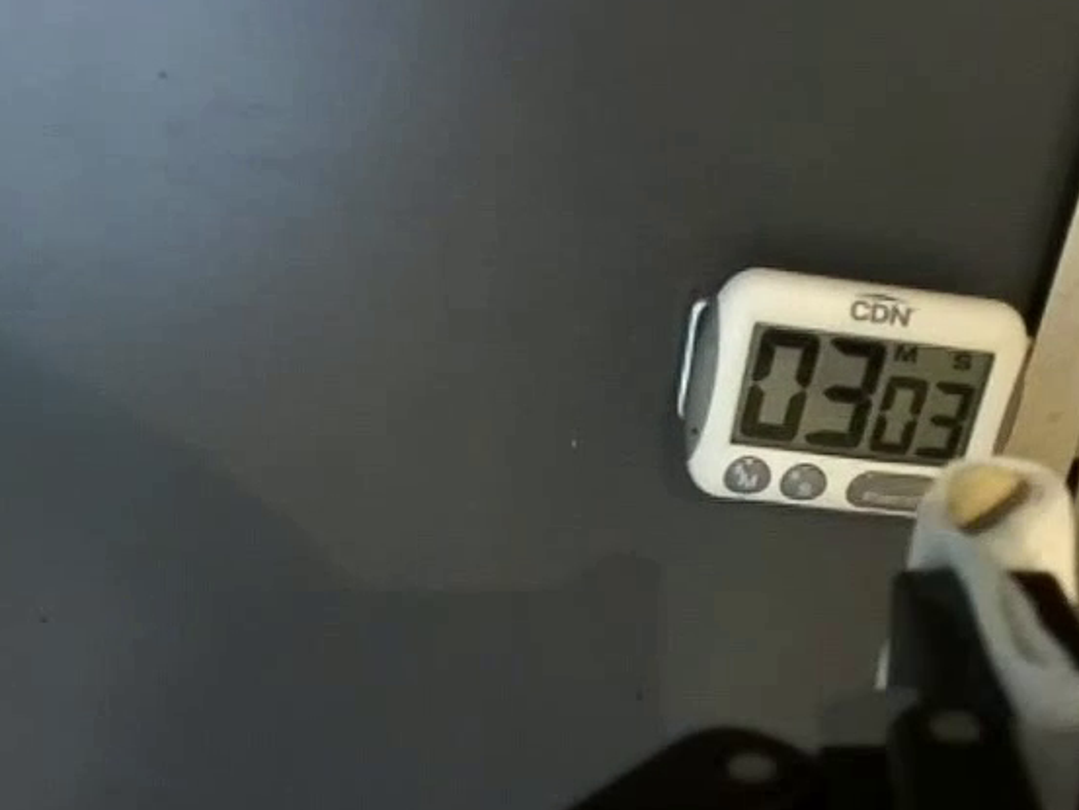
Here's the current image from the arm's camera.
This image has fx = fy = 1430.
Tell me how wide the timer at (849, 379) is.
(A) 84mm (B) 121mm (C) 174mm
-> (A) 84mm
What distance is the timer at (849, 379) from the camera at?
(A) 233mm (B) 560mm (C) 361mm
-> (C) 361mm
